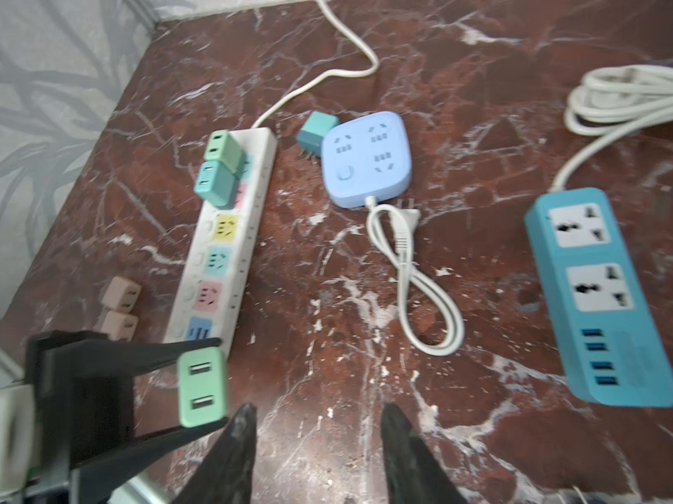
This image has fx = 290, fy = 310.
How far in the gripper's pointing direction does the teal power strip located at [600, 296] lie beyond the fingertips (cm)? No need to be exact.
12cm
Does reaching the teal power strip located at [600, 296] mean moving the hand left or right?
Right
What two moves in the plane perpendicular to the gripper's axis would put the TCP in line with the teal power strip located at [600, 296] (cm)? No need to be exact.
22cm right / 4cm down
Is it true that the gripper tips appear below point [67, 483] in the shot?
No
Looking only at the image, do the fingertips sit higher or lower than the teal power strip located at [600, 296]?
Lower
